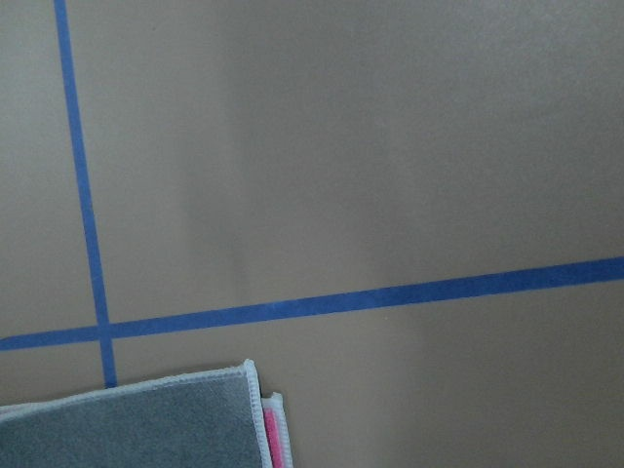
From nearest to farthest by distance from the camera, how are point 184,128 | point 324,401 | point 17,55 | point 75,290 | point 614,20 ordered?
point 614,20, point 324,401, point 184,128, point 75,290, point 17,55

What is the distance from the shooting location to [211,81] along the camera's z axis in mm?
272

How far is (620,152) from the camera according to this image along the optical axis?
0.200 meters

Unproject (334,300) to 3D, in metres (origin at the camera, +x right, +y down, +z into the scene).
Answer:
(0.012, 0.037, 0.244)

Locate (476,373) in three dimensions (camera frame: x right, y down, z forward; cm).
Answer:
(8.0, 6.9, 21.9)

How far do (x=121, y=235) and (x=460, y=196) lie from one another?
0.693 feet

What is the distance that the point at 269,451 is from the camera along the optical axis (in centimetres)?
25.3

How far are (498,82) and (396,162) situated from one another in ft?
0.201

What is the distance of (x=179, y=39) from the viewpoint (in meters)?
0.280

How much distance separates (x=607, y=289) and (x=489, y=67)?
4.59 inches

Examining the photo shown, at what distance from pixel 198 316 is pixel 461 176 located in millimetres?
171

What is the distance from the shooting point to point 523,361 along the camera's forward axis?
8.36 inches

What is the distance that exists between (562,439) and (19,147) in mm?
384

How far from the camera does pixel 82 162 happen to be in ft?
1.003

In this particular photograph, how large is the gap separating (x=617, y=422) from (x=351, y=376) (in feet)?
0.402

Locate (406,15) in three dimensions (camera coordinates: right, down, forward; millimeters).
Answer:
(49, -113, 233)

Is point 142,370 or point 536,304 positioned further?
point 142,370

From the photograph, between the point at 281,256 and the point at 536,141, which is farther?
the point at 281,256

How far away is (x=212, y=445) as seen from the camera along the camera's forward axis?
0.266m

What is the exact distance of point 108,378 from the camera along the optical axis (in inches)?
11.64

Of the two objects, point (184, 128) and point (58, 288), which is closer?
point (184, 128)

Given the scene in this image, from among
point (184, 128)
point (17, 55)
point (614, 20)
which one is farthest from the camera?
point (17, 55)

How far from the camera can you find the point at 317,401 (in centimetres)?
24.7
